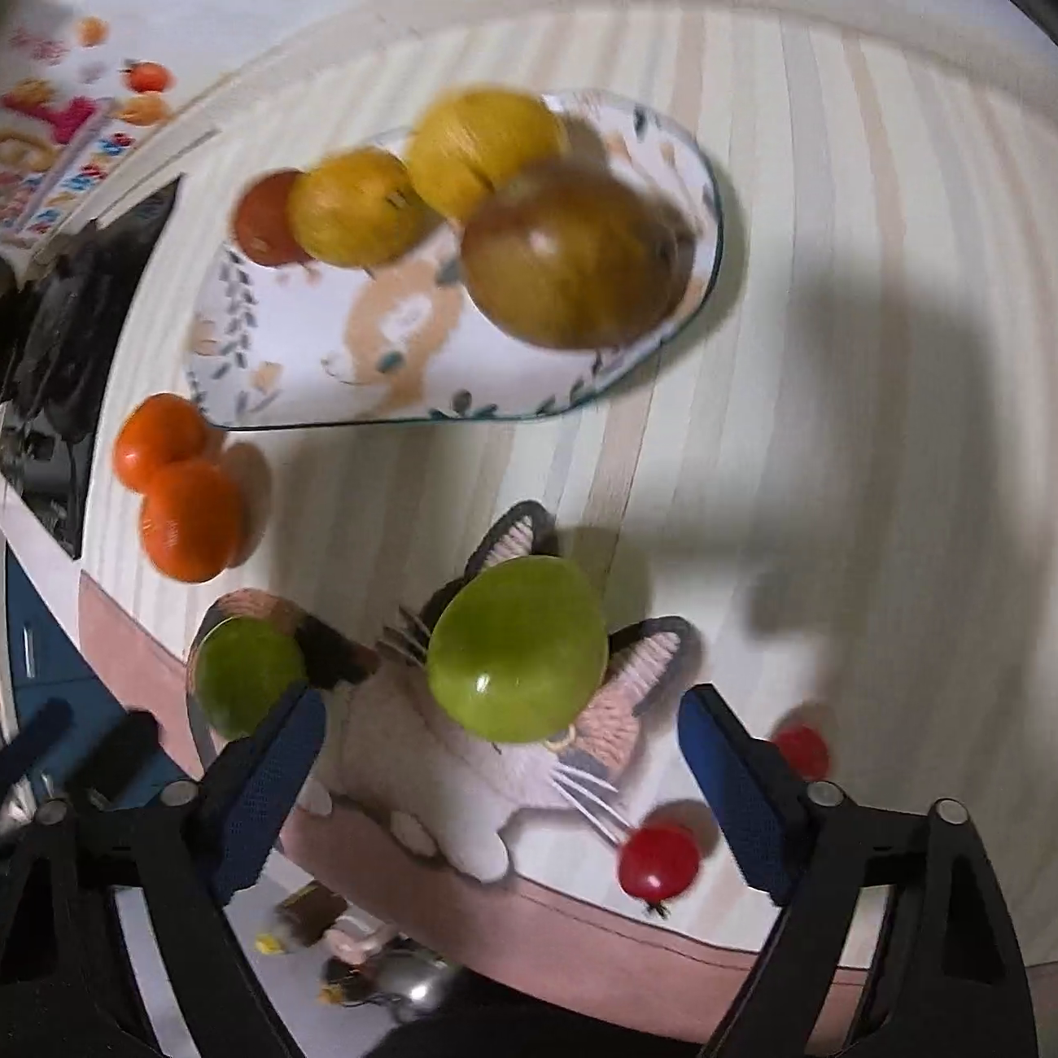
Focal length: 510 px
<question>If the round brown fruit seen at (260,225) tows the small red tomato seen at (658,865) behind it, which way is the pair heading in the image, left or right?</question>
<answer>Left</answer>
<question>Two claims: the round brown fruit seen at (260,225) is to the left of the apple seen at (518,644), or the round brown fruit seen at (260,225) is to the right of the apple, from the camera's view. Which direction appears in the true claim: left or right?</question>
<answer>Left</answer>
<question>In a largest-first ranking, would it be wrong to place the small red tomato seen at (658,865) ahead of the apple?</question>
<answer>Yes</answer>
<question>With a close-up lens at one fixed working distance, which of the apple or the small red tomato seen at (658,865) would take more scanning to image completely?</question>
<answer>The apple</answer>
